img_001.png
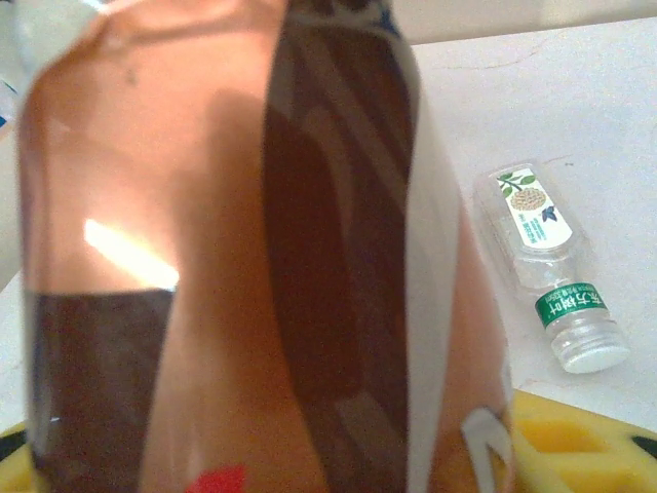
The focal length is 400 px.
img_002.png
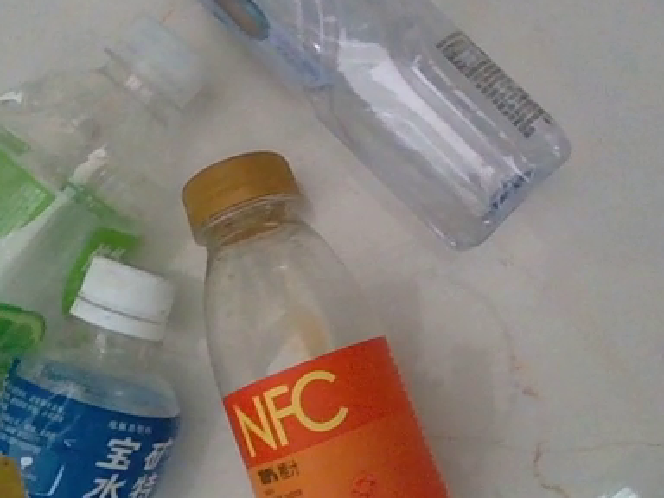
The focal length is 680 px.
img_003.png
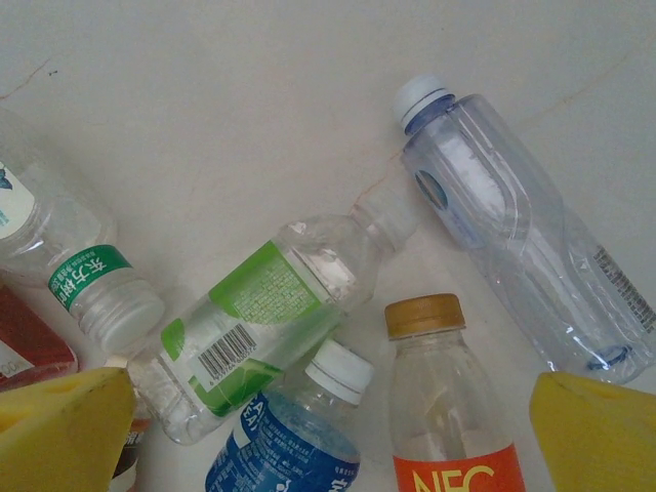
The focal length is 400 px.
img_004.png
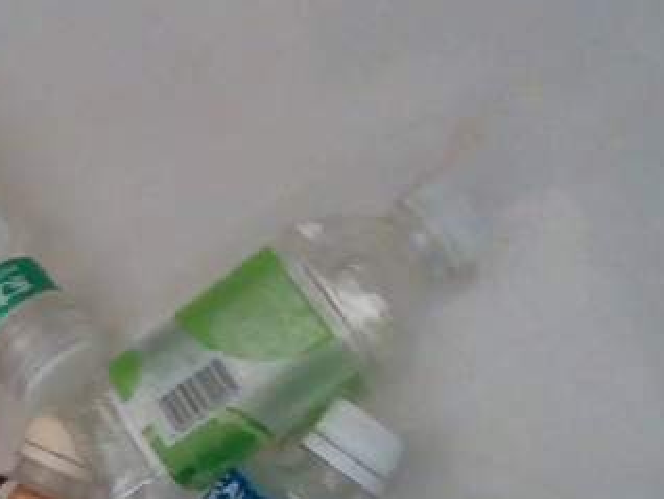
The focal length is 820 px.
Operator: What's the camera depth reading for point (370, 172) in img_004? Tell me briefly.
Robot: In camera coordinates, point (370, 172) in img_004 has a depth of 0.341 metres.
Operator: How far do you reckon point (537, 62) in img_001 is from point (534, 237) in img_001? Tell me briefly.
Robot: Point (537, 62) in img_001 and point (534, 237) in img_001 sit about 0.294 metres from each other.
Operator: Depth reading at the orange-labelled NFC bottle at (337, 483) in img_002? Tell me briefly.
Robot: The orange-labelled NFC bottle at (337, 483) in img_002 is at a depth of 0.193 metres.
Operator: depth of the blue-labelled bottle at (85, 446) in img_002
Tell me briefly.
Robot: The camera is separated from the blue-labelled bottle at (85, 446) in img_002 by 0.200 metres.
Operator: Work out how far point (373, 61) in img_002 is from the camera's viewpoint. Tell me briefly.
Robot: The distance from the camera to point (373, 61) in img_002 is 0.216 metres.
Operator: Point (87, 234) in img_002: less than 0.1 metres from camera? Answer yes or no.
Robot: no
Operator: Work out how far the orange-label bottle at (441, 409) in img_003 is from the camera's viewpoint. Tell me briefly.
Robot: The camera sees the orange-label bottle at (441, 409) in img_003 at a depth of 0.186 metres.
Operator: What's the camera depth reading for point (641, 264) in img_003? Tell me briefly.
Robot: The camera is separated from point (641, 264) in img_003 by 0.234 metres.
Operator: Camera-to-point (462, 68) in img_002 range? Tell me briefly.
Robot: Along the camera's viewing axis, point (462, 68) in img_002 is 0.209 metres out.
